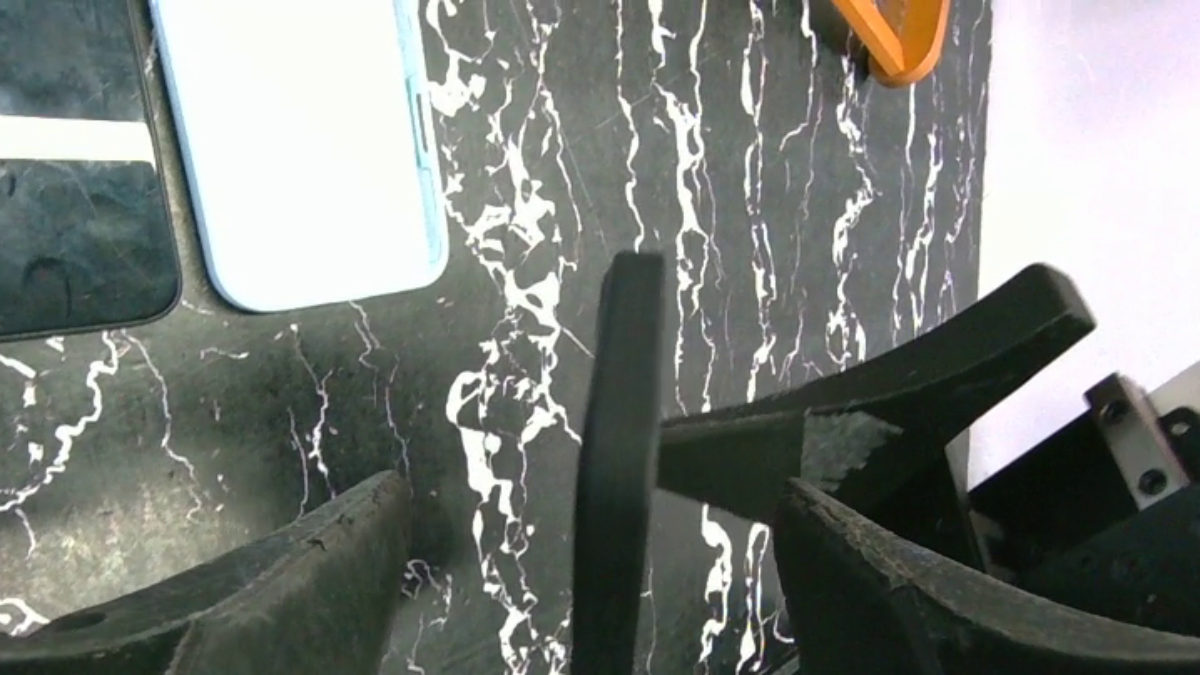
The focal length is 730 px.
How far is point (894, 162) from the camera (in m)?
0.493
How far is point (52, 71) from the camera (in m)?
0.174
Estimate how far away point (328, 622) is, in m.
0.111
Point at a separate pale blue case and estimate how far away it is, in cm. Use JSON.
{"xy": [296, 79], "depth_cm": 21.4}
